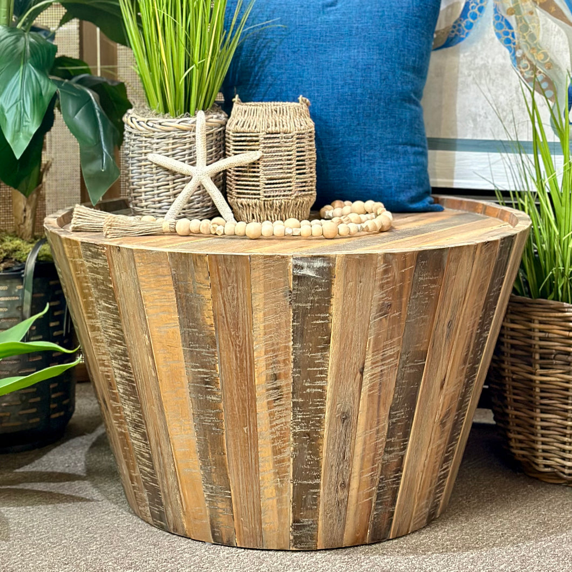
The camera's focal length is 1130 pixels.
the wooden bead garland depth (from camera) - 1.83 meters
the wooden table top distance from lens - 1.82 meters
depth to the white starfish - 1.94 meters
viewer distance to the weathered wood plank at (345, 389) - 1.72 meters
